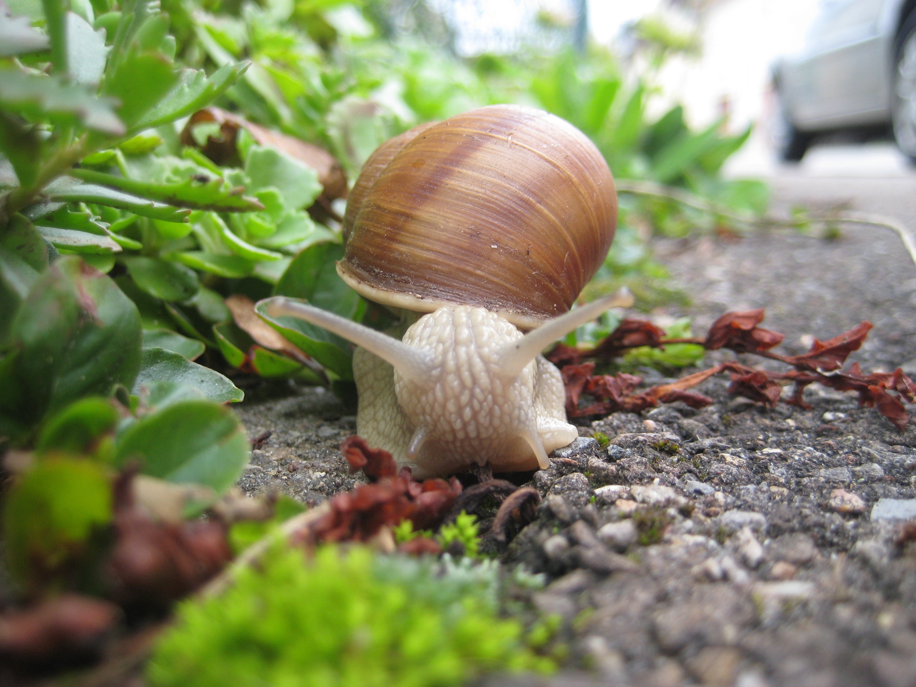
[INFO] the snail camera range (inches): 4.7
[INFO] the twig at [261, 549] camera range (inches): 3.1
[INFO] the brown spiral shell camera range (inches): 4.7
